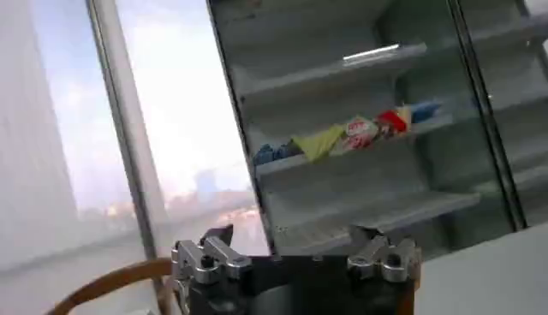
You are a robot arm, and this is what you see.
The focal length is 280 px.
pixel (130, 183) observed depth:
167 centimeters.
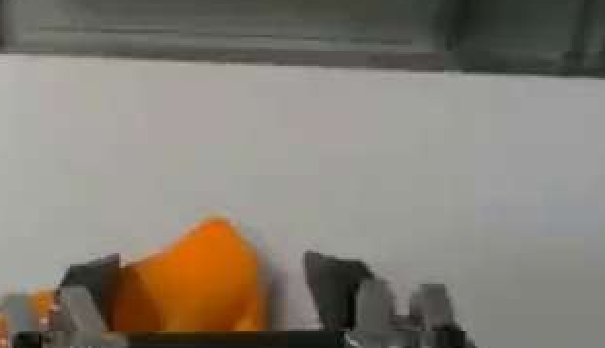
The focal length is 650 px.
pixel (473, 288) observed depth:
24 centimeters.
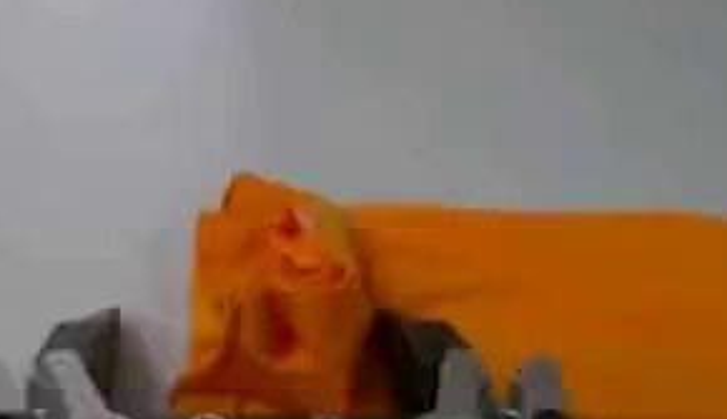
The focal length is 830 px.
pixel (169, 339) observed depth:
23 centimeters.
